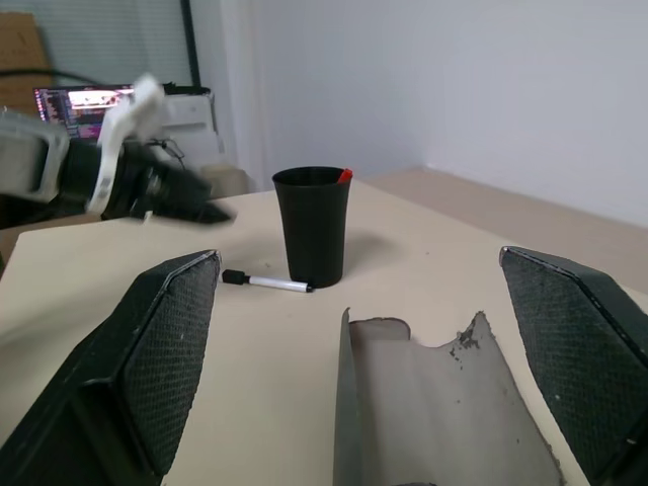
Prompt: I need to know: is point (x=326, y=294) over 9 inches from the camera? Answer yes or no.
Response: yes

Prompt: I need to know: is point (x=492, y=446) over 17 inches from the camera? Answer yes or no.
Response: no

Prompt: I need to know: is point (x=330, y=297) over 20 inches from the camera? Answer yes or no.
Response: no

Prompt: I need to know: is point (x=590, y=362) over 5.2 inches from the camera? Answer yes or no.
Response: no

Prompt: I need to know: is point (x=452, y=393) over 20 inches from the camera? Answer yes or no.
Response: no

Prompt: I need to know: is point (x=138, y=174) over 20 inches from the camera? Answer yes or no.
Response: no

